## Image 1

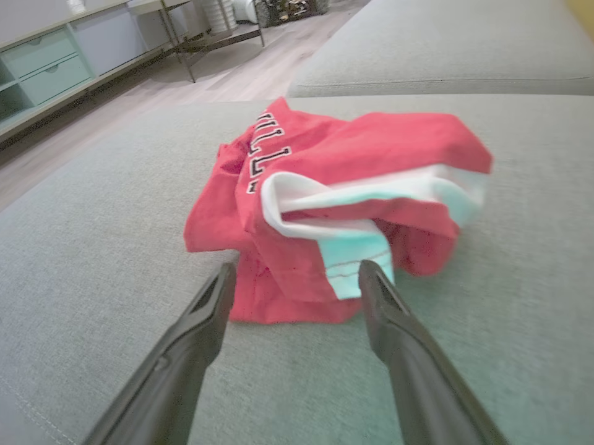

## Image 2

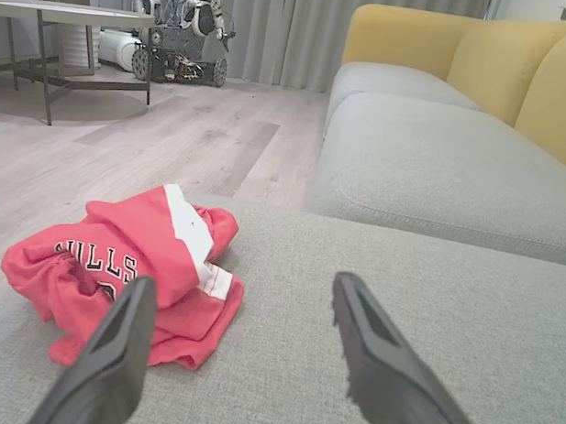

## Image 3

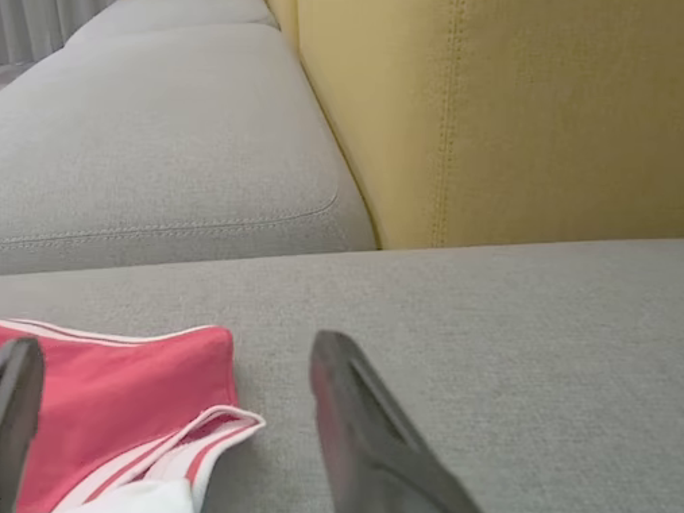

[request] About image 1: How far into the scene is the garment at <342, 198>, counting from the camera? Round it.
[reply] 13 centimetres
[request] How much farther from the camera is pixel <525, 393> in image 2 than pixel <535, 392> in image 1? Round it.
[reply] 17 centimetres
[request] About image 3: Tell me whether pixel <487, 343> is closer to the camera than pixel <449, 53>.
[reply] yes
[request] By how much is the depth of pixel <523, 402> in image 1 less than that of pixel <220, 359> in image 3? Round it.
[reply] 14 centimetres
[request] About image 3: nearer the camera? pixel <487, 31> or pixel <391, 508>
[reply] pixel <391, 508>
